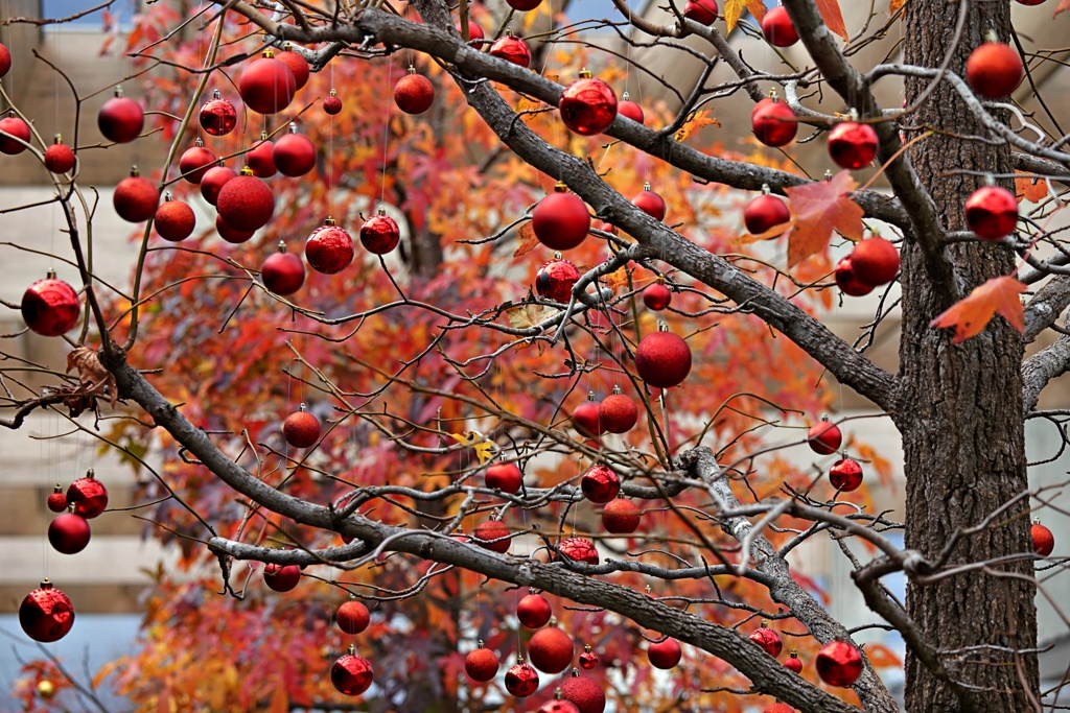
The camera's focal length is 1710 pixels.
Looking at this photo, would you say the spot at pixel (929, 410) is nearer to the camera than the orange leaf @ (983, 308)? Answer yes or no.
No.
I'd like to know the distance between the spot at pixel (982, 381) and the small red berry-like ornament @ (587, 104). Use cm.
approx 79.2 cm
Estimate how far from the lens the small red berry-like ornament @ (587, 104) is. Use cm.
Depth: 227.7 cm.
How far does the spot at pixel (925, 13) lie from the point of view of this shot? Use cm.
Roughly 280.2 cm.
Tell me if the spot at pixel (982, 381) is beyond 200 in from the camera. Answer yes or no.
No.
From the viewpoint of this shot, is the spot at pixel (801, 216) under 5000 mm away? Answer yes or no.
Yes.
